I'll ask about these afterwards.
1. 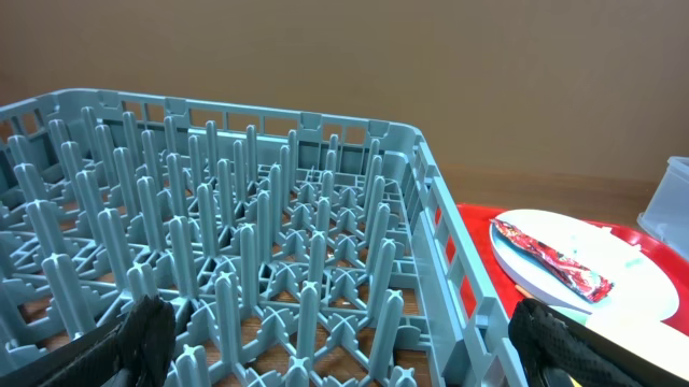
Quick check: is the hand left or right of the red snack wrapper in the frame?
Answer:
left
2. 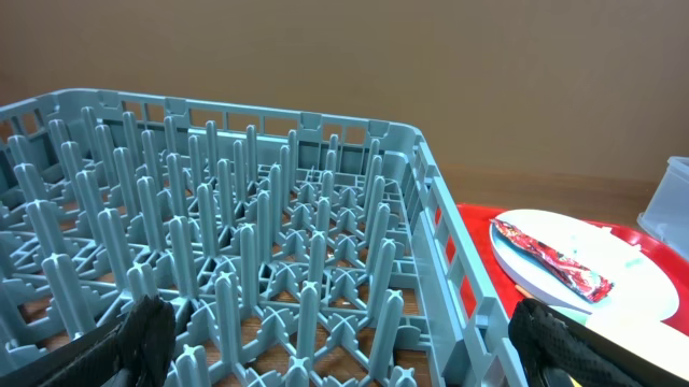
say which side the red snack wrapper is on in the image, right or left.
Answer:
right
